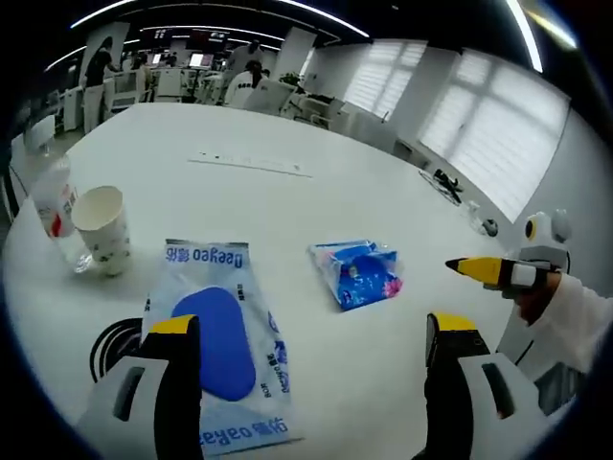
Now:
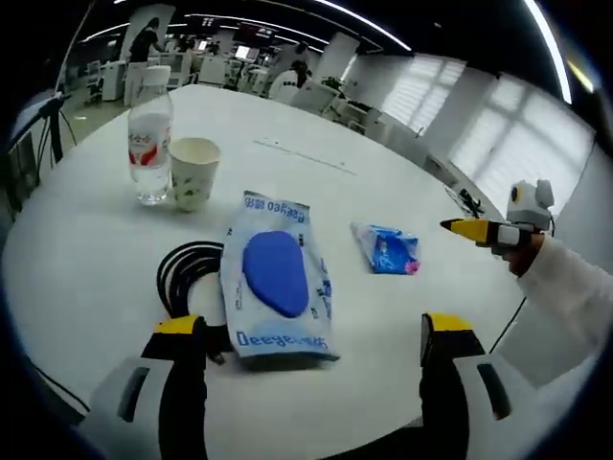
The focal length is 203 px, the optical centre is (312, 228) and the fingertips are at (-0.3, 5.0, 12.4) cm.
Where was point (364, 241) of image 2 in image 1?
[326, 272]
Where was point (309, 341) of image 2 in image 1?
[263, 426]
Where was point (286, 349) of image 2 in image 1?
[233, 447]
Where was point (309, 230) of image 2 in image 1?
[251, 276]
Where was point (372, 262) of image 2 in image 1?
[338, 298]
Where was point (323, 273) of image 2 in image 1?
[273, 332]
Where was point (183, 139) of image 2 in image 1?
[88, 192]
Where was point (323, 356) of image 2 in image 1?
[282, 442]
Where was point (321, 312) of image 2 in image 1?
[274, 389]
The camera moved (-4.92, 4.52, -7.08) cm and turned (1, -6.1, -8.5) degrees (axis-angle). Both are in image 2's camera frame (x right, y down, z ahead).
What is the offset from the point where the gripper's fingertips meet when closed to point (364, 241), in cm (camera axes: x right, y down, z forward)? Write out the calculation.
In image 1: (326, 272)
Lens distortion: small
Without the rotation = (326, 272) rotated by (-1, 6.1, 8.5) degrees = (341, 279)
Disparity in y = 279 − 241 = 38 px
Pixels from centre = 279 − 228 = 51 px
Depth = (focal length × move down − pixels from centre × move ahead) / disparity = (203 × 4.52 − 51 × (-7.08)) / 38 = (917.56 − (-361.08)) / 38 = 1278.64 / 38 = 33.6 cm
Right of the camera ≈ 8.8 cm
Down from the camera ≈ 2.2 cm
Offset = (right, down, depth) − fingertips = (8.8, 2.2, 33.6) − (-0.3, 5.0, 12.4) = (9.1, -2.8, 21.2) cm
Between the fingers? no
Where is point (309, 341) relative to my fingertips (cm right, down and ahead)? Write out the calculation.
In image 1: (263, 426)
Lens distortion: too large to triangulate
Depth by eye ≈ 16.9 cm
Right of the camera ≈ -0.3 cm
Down from the camera ≈ 10.5 cm
Offset = (right, down, depth) − fingertips = (-0.3, 10.5, 16.9) − (-0.3, 5.0, 12.4) = (0.0, 5.5, 4.5) cm
Between the fingers? no
